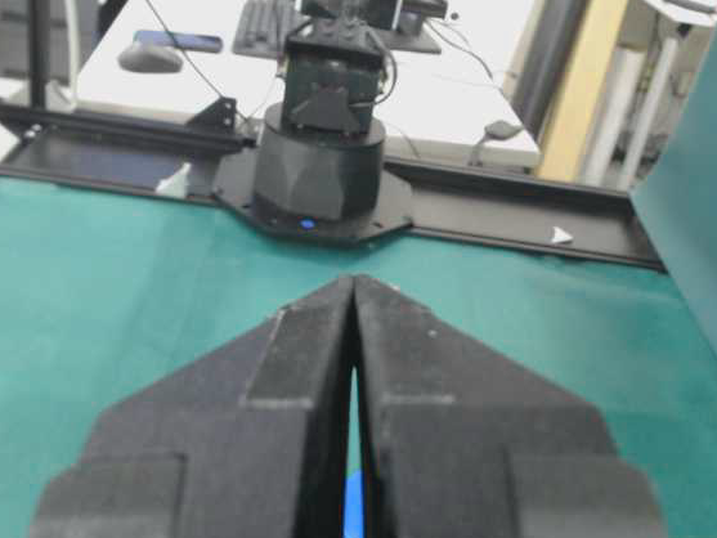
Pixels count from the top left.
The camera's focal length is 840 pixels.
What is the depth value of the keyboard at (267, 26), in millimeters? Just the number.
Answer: 1343
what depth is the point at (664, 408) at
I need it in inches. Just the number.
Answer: 23
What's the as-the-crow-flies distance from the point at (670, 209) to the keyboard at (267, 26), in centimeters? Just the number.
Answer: 79
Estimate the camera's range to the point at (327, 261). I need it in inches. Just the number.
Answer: 28
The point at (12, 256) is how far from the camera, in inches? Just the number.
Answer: 26
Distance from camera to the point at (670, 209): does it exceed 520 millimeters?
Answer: Yes.
